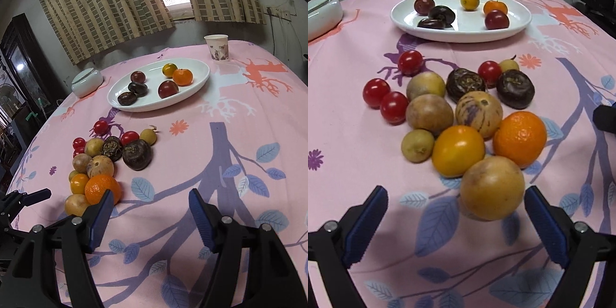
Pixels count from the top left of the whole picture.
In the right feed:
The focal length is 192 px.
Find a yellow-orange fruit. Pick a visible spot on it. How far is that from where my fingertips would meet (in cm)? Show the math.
Where the fingertips would meet: pixel (454, 184), depth ≈ 13.1 cm
Yellow-orange fruit: pixel (458, 150), depth ≈ 13.4 cm
Forward = object depth - fingertip depth = 13.4 - 13.1 = 0.3 cm
Right of the fingertips ≈ 0.2 cm
Down from the fingertips ≈ -2.4 cm
Total distance = √(forward² + right² + down²) = √(0.3² + 0.2² + (-2.4)²) = 2.4 cm
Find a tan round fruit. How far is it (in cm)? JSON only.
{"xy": [492, 188], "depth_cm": 11.3}
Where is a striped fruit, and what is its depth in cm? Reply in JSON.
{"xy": [479, 113], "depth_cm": 15.1}
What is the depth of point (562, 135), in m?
0.176
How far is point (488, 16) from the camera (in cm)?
25.1
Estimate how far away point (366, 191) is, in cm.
14.7
